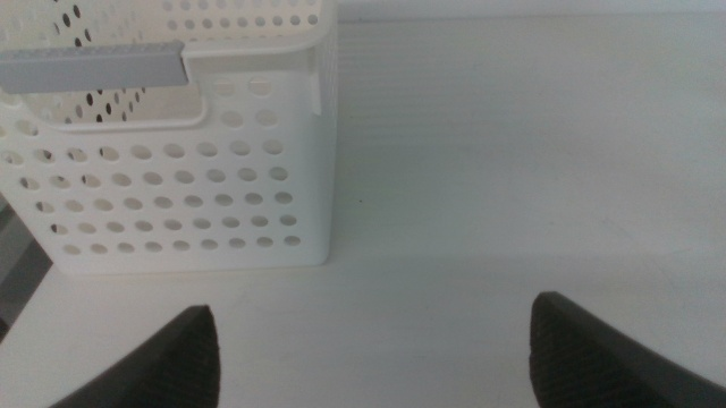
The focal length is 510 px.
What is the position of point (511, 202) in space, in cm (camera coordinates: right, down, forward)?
(9.9, -0.1, 34.2)

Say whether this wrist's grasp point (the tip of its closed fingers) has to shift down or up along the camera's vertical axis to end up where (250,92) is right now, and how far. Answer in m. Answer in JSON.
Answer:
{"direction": "up", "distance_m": 0.080}

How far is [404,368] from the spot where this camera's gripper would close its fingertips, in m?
0.14

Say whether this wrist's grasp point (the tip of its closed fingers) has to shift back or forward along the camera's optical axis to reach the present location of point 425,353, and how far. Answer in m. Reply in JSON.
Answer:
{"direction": "forward", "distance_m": 0.136}

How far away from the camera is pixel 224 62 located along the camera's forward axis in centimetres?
21.7

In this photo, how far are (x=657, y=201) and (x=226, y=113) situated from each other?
0.893ft

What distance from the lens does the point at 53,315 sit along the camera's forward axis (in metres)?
0.29

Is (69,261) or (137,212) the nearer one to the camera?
(137,212)

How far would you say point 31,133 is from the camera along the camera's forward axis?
0.777ft

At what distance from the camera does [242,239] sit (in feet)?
0.96

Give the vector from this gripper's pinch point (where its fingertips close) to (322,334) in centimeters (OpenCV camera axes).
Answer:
(-2.5, 3.7, 14.8)

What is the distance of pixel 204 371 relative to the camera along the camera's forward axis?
10.8 centimetres

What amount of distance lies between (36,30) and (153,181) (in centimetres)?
13.3

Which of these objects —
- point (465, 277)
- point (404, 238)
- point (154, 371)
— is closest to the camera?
point (154, 371)

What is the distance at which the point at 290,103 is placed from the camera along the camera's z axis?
236 millimetres

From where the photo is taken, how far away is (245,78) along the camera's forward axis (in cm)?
22.3

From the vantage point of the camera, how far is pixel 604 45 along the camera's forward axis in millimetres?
527

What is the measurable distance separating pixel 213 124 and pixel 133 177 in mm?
53

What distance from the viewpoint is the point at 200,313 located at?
11.0 centimetres

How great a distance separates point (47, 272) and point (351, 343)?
196 millimetres

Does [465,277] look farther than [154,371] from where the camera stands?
Yes

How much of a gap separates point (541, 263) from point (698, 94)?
26.2 centimetres

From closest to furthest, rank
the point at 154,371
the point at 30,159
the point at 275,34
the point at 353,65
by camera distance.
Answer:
1. the point at 154,371
2. the point at 30,159
3. the point at 275,34
4. the point at 353,65

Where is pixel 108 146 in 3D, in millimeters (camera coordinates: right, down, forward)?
(-118, -27, 240)

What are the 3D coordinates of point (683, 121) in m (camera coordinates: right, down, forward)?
(0.252, -0.064, 0.405)

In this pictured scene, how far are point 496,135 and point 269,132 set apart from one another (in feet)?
0.73
